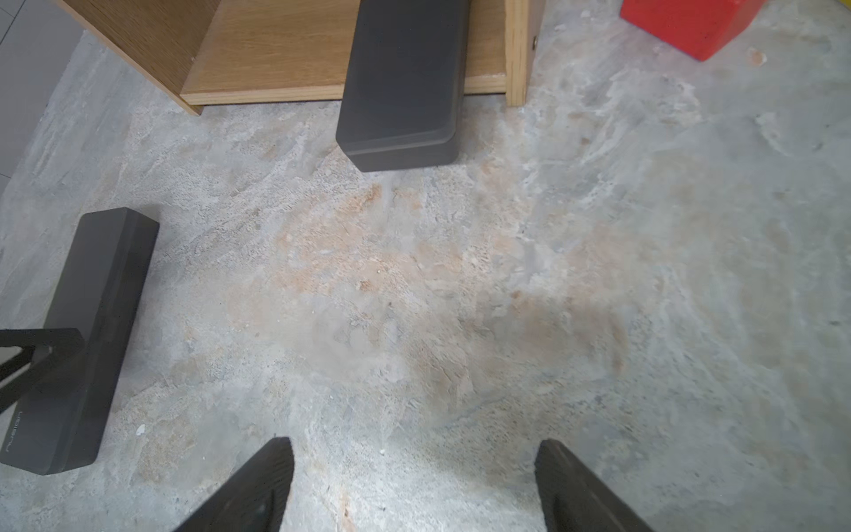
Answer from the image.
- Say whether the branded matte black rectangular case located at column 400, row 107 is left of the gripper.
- yes
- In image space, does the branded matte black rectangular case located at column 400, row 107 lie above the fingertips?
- Yes.
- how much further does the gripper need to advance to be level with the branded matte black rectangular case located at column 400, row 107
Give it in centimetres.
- 13.3 centimeters.
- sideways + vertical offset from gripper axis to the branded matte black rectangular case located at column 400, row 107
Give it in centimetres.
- Left by 1.4 centimeters, then up by 9.2 centimeters.
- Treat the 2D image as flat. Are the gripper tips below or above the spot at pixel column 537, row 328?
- Below.
